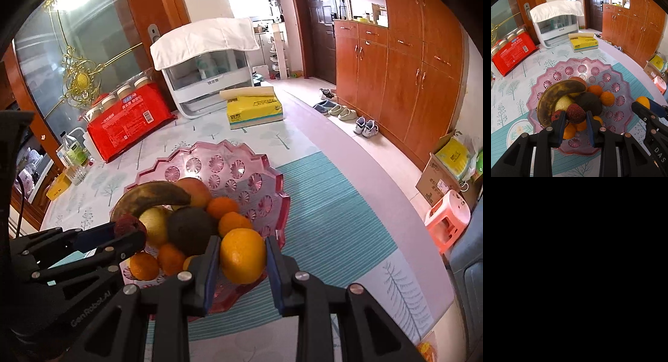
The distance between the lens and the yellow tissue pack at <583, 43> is 15 inches.
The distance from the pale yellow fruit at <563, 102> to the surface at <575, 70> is 5 inches.
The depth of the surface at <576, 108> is 5 inches.
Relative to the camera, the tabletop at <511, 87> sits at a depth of 12 inches.
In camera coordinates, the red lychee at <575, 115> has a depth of 4 inches.
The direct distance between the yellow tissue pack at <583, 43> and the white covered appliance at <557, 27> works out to 8 inches.
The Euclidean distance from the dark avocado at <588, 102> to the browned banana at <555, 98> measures 3 inches.
